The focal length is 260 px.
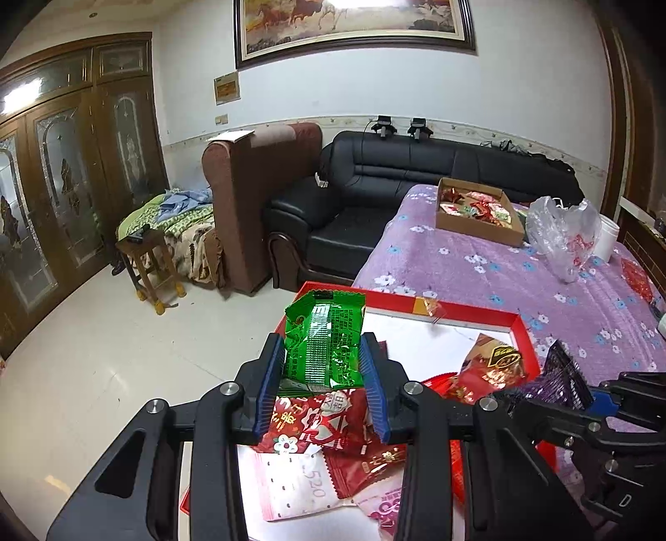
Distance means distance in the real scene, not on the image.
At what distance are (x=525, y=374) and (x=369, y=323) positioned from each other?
0.558 feet

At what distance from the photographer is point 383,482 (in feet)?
0.400

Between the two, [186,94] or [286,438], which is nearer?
[286,438]

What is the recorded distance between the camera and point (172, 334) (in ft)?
4.192

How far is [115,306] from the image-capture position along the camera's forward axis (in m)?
1.476

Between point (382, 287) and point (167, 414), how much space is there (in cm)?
29.5

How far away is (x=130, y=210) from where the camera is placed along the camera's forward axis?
2277mm

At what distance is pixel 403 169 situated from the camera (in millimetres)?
1419

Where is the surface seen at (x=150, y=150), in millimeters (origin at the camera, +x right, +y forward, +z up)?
(-1995, 2272, 1432)

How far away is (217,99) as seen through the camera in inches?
74.84

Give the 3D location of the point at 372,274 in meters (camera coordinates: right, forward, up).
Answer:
(0.073, 0.352, -0.003)

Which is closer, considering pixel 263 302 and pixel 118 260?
pixel 263 302

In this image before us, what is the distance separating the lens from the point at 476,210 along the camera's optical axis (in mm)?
513

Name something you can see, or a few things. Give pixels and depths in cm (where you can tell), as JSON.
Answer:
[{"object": "red tray", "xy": [466, 310], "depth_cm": 24.5}, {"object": "green snack packet", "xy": [325, 337], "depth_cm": 11.1}, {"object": "brown armchair", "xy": [258, 196], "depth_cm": 129.8}, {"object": "black sofa", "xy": [396, 187], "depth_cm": 142.8}, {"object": "white cup", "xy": [606, 239]}]

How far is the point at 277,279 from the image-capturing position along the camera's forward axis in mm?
1556

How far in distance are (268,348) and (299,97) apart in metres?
2.097

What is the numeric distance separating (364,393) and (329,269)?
1.170 m

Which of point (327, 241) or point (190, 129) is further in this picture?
point (190, 129)
